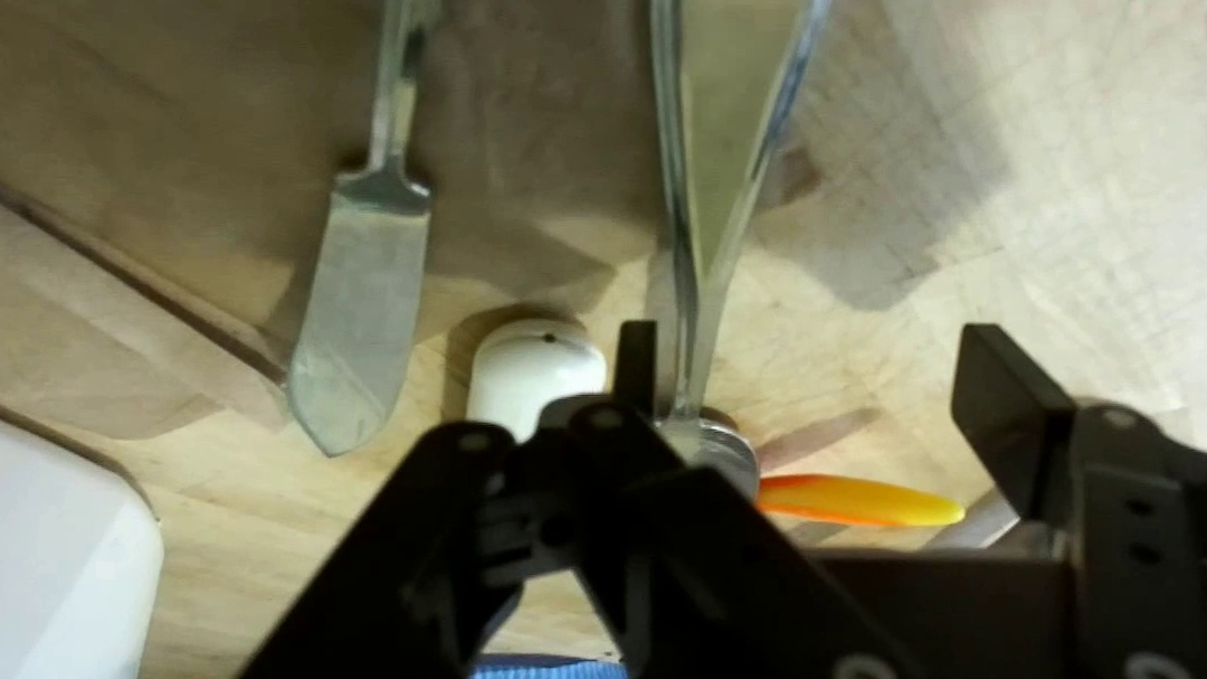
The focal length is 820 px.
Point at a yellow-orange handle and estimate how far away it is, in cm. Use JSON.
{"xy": [833, 498], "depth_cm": 22.9}
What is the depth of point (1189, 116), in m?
0.14
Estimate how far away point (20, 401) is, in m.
0.20
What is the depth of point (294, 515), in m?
0.28
